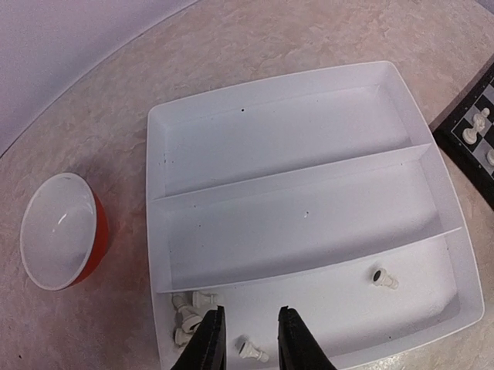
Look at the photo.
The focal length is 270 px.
- How far are you from the white tray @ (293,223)? Measure from the fingertips. Answer in mm.
= 148
- What's the camera's distance to the bowl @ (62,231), in mm?
= 251
- Sideways adjustment for the bowl, in mm?
= 206 left
